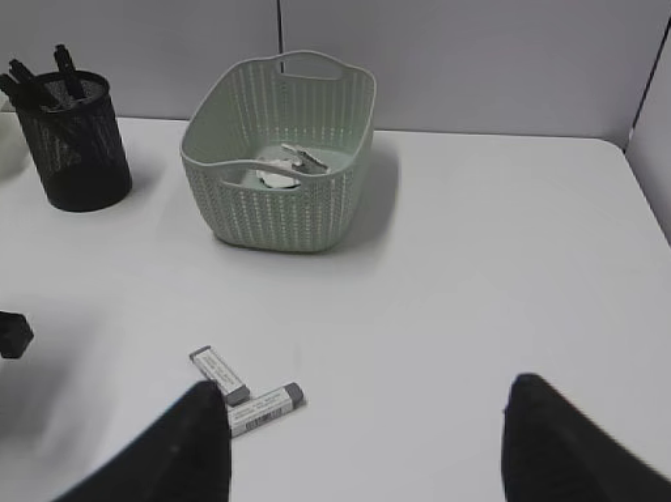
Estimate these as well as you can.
Q: Depth to the pen holder, please. A rough figure will do.
A: 22 inches
Q: Before I do anything, I need to know how wide the basket at pixel 262,107 is. A rough figure will do.
A: 6 inches
